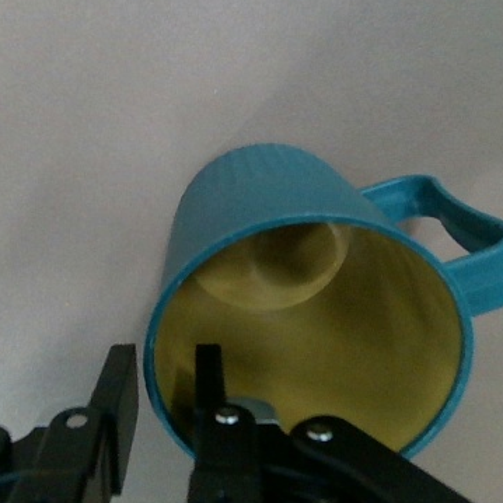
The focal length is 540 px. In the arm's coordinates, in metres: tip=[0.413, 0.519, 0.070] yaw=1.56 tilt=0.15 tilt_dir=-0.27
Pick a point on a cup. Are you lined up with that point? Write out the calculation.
Cup: at (377, 332)
Going straight down, the gripper lands at: (179, 284)
Error right in the image ≈ 0.066 m
Error up in the image ≈ 0.008 m (measured in the arm's xy plane; from this camera angle, the point appears below the landing spot)
Image right, in the arm's axes = (cos(yaw), sin(yaw)) = (cos(1.56), sin(1.56)) = (0.011, 1.000)
Image up, in the arm's axes = (-sin(yaw), cos(yaw)) = (-1.000, 0.011)
Move = error right * image right + error up * image up = 0.066 * (0.011, 1.000) + 0.008 * (-1.000, 0.011) = (-0.007, 0.066) m
New position = tip + move = (0.413, 0.519) + (-0.007, 0.066) = (0.406, 0.585) m
Distance to move = sqrt((-0.007)^2 + 0.066^2) = 0.066 m
Lined up (within 0.02 m)? 0.066 >= 0.02, so no
